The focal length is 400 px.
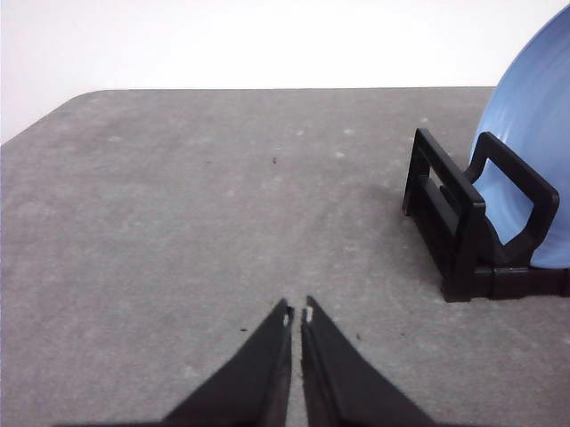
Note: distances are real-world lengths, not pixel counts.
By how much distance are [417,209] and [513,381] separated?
0.518 ft

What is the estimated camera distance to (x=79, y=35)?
0.663 metres

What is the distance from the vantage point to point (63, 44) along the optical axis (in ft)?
2.202

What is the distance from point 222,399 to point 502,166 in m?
0.293

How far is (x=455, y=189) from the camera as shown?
10.34 inches

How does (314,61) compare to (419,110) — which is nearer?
(419,110)

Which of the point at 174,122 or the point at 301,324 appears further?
the point at 174,122

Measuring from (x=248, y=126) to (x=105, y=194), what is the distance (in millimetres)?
218

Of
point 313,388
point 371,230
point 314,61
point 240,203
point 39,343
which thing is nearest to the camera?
point 313,388

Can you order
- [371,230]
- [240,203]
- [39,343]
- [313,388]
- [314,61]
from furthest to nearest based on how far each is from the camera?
[314,61], [240,203], [371,230], [39,343], [313,388]

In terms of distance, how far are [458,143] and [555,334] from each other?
29.3 centimetres

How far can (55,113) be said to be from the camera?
61.8cm

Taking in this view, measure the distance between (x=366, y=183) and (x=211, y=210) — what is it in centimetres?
16.0

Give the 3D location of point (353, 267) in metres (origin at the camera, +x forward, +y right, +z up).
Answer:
(0.311, 0.044, -0.042)

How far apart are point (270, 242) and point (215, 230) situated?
0.169 ft

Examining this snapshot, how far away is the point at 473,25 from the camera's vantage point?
0.639 metres

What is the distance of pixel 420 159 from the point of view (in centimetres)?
33.9

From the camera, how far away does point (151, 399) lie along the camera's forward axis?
222 mm

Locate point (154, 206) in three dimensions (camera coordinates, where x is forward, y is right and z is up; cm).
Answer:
(38.8, -13.6, 0.6)

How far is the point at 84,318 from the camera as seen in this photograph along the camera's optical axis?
271 millimetres

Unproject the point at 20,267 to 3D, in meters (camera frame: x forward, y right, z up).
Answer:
(0.317, -0.215, -0.043)

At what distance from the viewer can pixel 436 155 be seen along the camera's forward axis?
0.971 ft

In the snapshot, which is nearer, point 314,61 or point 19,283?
point 19,283
